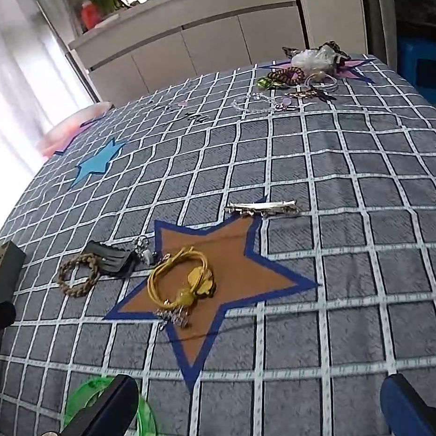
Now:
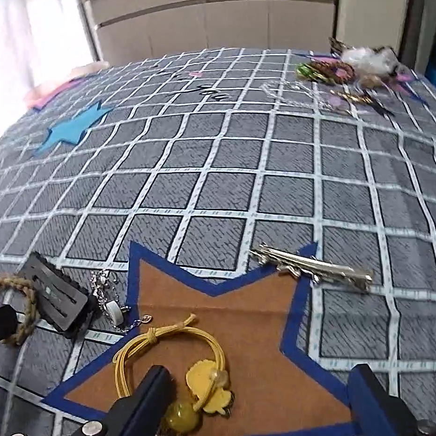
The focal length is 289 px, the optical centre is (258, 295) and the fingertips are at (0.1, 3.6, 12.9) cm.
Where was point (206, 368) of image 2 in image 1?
[198, 270]
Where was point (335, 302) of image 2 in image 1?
[275, 223]
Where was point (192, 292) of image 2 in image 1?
[192, 237]
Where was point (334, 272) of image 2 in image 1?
[272, 207]
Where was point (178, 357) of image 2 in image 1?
[184, 270]
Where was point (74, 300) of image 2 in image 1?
[122, 257]
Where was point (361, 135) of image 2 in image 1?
[303, 122]
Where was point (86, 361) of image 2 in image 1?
[132, 288]
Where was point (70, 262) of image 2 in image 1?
[116, 241]
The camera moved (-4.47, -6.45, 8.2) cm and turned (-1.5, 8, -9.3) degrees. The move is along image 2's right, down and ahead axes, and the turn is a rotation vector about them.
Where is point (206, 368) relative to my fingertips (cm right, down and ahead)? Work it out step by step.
In image 1: (198, 270)
Lens distortion: small
Without the rotation = (198, 270) rotated by (1.5, -8, 9.3) degrees = (160, 248)
Disparity in y = 248 − 368 = -120 px
Pixels from centre = 248 − 295 = -47 px
Depth = (focal length × move down − pixels from centre × move ahead) / disparity = (289 × (-6.45) − (-47) × 8.2) / (-120) = (-1864.05 − (-385.4)) / (-120) = -1478.65 / (-120) = 12.3 cm
Right of the camera = (x − centre x) × depth / focal length = (206 − 258) × 12.3 / 289 = -2.2 cm
Down from the camera = (y − centre y) × depth / focal length = (368 − 295) × 12.3 / 289 = 3.1 cm
From the fingertips = (right, down, depth) − fingertips = (-2.2, 3.1, 12.3) − (0.1, 3.6, 12.9) = (-2.3, -0.5, -0.6) cm
Would the fingertips close on that exact spot? maybe
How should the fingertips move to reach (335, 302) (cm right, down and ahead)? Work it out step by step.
In image 1: (275, 223)
Lens distortion: small
Without the rotation = (275, 223) rotated by (1.5, -8, 9.3) degrees = (247, 215)
Disparity in x = 247 − 335 = -88 px
Pixels from centre = 247 − 258 = -11 px
Depth = (focal length × move right − pixels from centre × move ahead) / disparity = (289 × (-4.47) − (-11) × 8.2) / (-88) = (-1291.83 − (-90.2)) / (-88) = -1201.63 / (-88) = 13.7 cm
Right of the camera = (x − centre x) × depth / focal length = (335 − 258) × 13.7 / 289 = 3.7 cm
Down from the camera = (y − centre y) × depth / focal length = (302 − 295) × 13.7 / 289 = 0.3 cm
From the fingertips = (right, down, depth) − fingertips = (3.7, 0.3, 13.7) − (0.1, 3.6, 12.9) = (3.6, -3.3, 0.8) cm
Would the fingertips close on that exact spot? no
